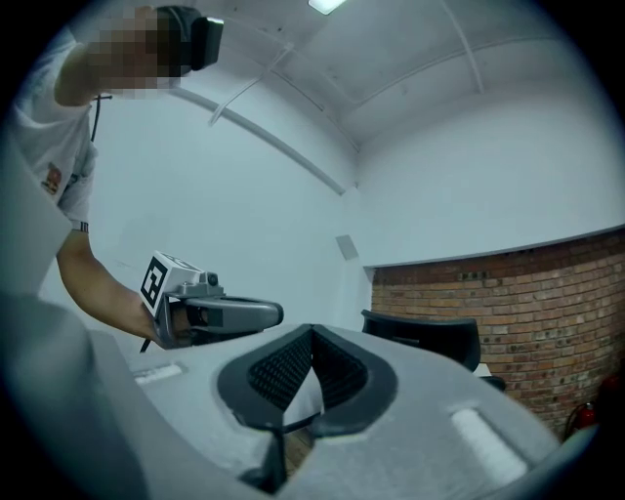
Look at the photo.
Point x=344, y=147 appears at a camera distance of 1655 mm.
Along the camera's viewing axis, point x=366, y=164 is 1640 mm out.
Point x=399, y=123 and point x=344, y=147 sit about 837 mm from each other.
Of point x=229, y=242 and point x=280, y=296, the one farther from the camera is point x=280, y=296.
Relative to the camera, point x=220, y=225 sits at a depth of 745 mm.
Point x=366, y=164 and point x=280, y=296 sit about 1779 mm from each other.
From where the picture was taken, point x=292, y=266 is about 1021 mm away.
